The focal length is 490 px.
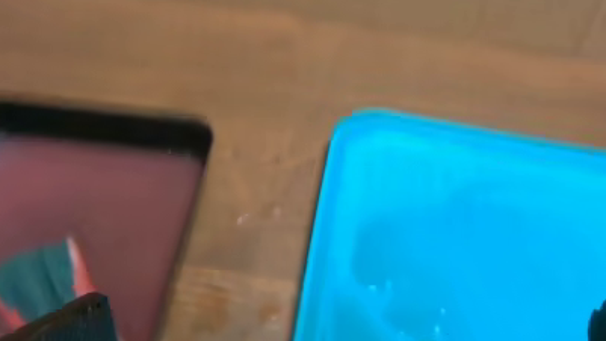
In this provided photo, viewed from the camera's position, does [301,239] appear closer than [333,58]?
Yes

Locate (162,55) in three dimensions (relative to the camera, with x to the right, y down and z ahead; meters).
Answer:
(-0.145, -0.121, 0.524)

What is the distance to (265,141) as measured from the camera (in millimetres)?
445

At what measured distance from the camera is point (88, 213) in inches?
14.68

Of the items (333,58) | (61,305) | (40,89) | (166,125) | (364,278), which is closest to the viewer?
(61,305)

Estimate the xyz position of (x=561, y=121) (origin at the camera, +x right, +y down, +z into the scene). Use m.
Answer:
(0.279, -0.053, 0.502)

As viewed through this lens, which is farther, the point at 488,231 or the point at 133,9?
the point at 133,9

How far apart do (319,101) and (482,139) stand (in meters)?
0.16

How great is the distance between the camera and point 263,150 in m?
0.44

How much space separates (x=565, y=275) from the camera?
362 millimetres

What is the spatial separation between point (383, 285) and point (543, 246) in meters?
0.14

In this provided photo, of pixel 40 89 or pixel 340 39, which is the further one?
pixel 340 39

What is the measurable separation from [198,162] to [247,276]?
0.368 feet

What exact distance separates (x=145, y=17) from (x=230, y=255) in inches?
13.61

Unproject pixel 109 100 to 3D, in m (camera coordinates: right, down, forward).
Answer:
(-0.176, -0.065, 0.466)

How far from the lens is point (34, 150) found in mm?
407

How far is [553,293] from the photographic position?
1.147 feet

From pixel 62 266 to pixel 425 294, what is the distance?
233 millimetres

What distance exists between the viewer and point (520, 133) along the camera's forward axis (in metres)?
0.48

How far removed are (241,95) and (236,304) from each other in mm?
224

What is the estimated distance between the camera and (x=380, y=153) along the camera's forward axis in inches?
17.35

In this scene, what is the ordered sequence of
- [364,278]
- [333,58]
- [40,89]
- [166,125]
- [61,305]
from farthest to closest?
[333,58]
[40,89]
[166,125]
[364,278]
[61,305]

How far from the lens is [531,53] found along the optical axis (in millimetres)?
597
